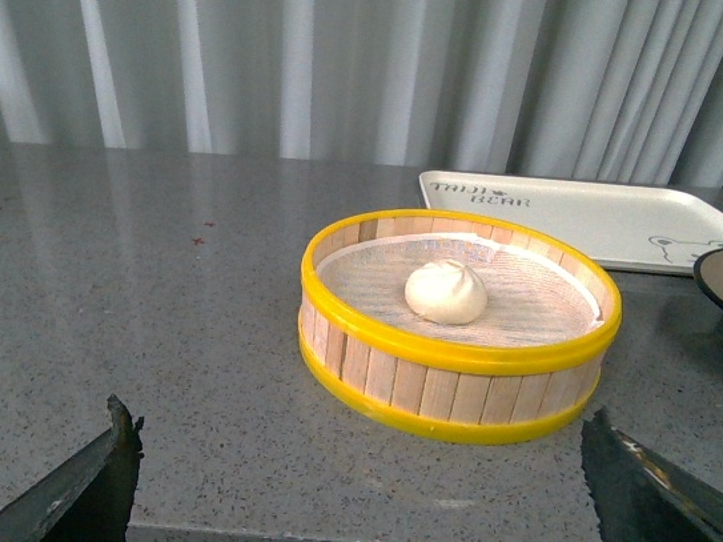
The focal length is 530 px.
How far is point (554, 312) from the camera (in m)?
0.40
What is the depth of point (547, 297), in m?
0.41
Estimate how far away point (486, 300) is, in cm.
37.9
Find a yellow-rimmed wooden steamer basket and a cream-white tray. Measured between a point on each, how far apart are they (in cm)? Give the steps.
Yellow-rimmed wooden steamer basket: pixel (446, 389), depth ≈ 29.7 cm
Cream-white tray: pixel (645, 229), depth ≈ 64.2 cm
Gap in the image plane ≈ 36.7 cm
Depth gap = 64.2 - 29.7 = 34.5 cm
Straight-line distance = √(gap in the image plane² + depth gap²) = √(36.7² + 34.5²) = 50.4 cm
